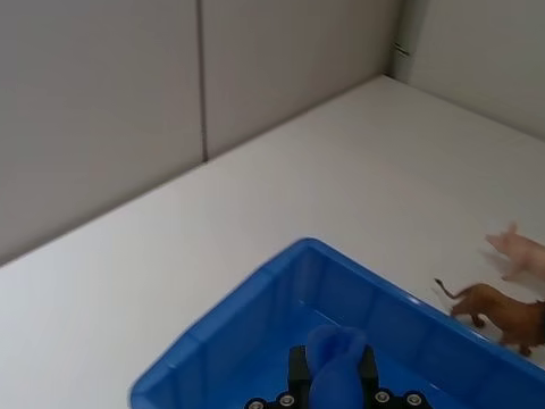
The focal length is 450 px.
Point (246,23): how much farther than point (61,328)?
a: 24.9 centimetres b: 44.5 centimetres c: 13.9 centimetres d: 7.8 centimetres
c
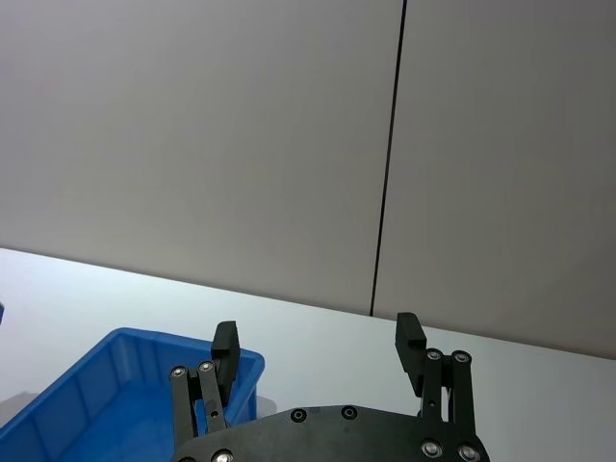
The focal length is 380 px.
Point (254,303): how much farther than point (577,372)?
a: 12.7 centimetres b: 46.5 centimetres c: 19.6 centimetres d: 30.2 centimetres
a
